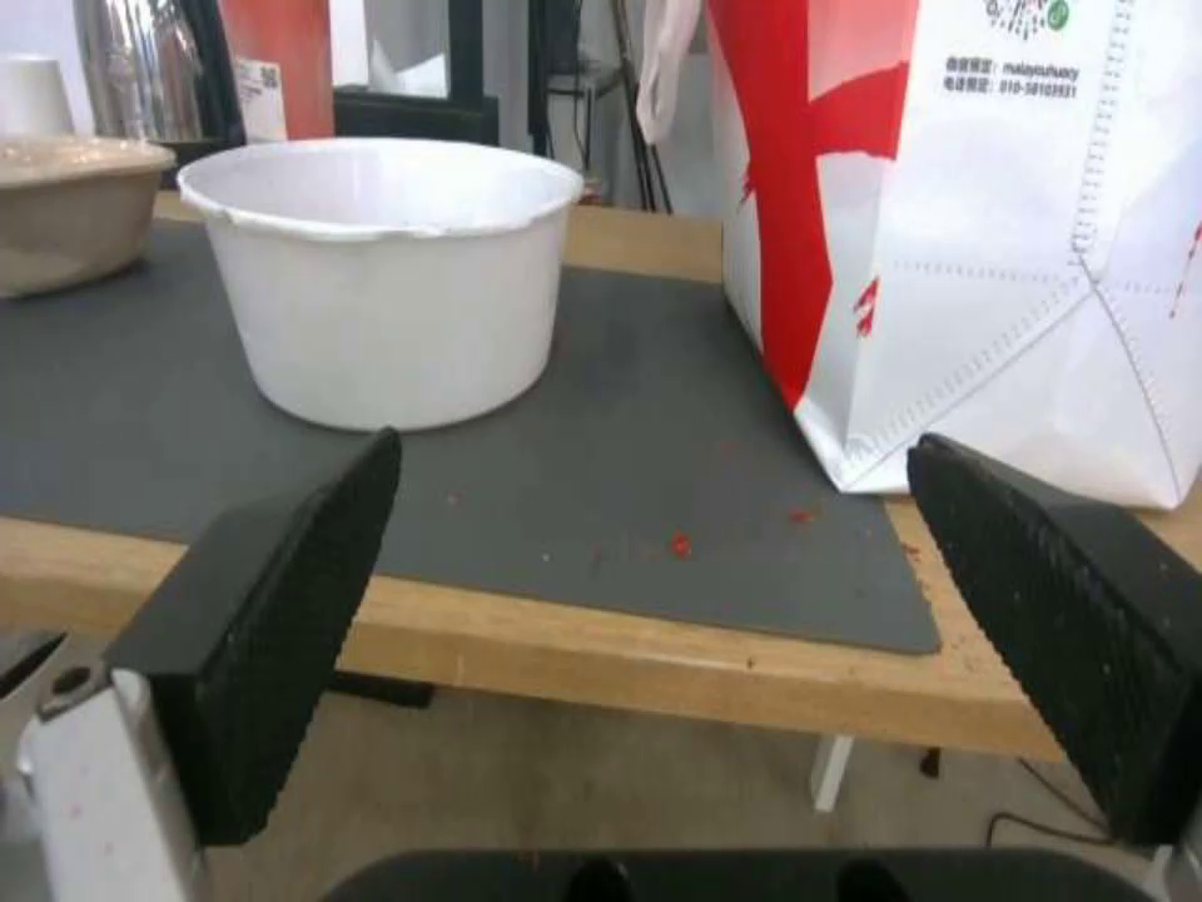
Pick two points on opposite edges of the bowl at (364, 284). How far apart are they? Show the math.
True size ~ 17.7 cm
Edges: (224, 284), (557, 284)
Size in the image = 557 - 224 = 333 px
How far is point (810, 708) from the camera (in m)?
0.233
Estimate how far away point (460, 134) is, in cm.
73.3
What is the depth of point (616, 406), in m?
0.386
